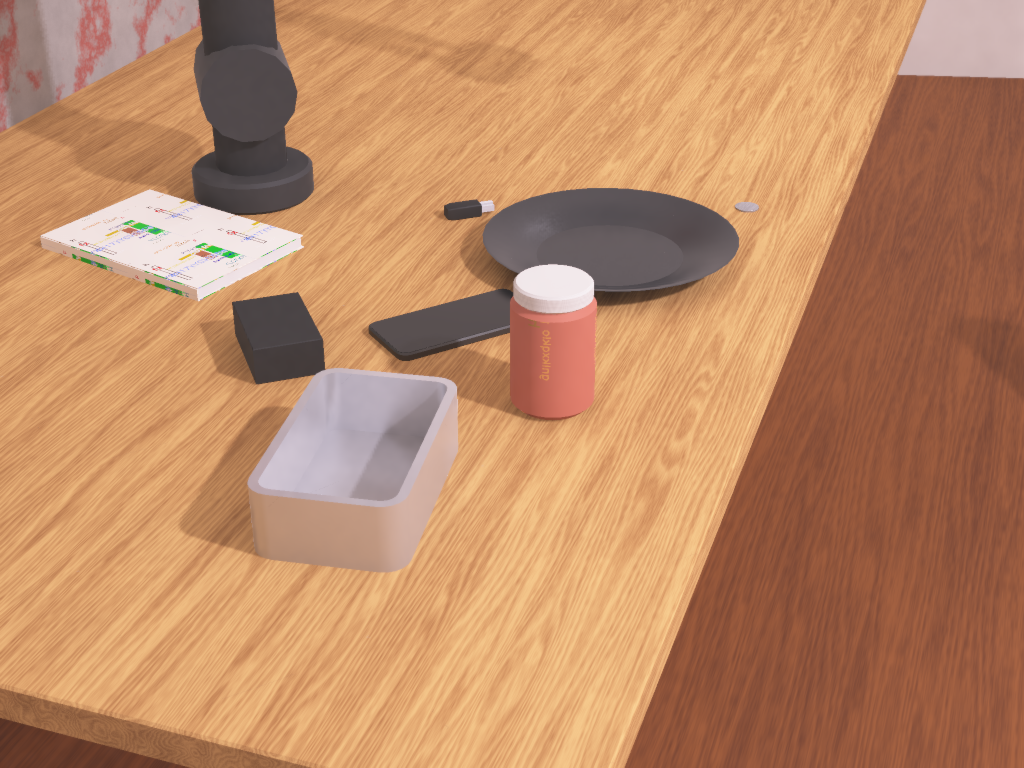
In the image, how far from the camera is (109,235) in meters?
1.52

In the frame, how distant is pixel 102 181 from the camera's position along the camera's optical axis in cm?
168.8

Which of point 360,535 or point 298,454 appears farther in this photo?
point 298,454

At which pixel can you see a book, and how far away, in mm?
(172, 243), 1506 mm

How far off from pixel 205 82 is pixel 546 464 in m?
0.62

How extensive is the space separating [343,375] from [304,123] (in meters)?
0.75

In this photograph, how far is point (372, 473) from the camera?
3.781 feet

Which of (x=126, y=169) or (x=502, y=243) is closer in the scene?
(x=502, y=243)

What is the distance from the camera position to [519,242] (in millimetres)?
1515

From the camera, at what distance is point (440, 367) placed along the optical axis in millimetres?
1306

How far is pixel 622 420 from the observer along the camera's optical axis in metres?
1.23

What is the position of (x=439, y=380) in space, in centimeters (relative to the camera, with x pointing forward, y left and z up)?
(117.3, 5.7, 0.3)

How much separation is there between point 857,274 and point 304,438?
7.346 ft

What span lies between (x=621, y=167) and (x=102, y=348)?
0.66 metres

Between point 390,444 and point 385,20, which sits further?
point 385,20

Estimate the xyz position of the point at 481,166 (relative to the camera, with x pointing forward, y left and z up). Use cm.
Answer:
(172.6, 3.5, 25.0)

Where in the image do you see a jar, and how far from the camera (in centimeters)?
[552,342], 118.6 centimeters

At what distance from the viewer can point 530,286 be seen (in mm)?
1188

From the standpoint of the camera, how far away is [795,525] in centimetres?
237.2
